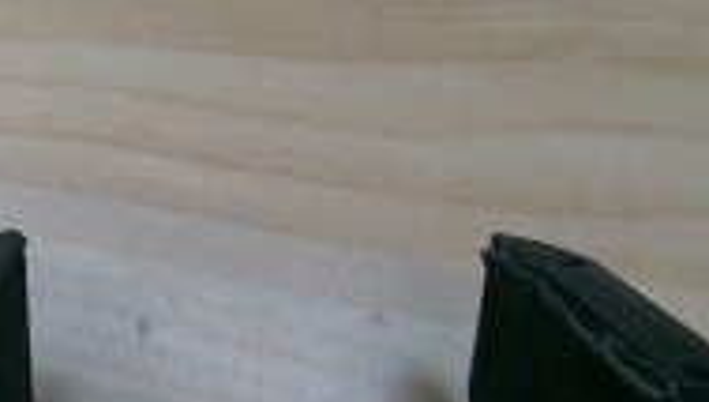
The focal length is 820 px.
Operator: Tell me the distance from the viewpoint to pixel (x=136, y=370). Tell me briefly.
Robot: Estimated at 4.2 inches.
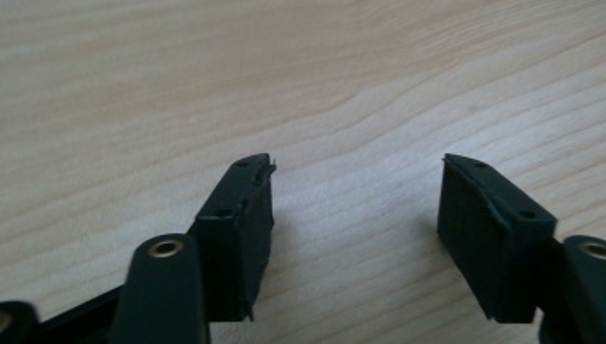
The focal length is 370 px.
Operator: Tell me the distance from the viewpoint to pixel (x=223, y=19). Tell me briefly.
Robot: Estimated at 6.2 inches.
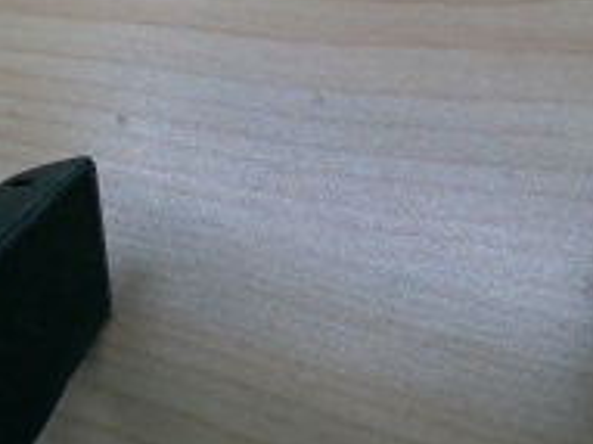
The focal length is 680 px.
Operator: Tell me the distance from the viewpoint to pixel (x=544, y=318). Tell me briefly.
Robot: Estimated at 3.8 inches.
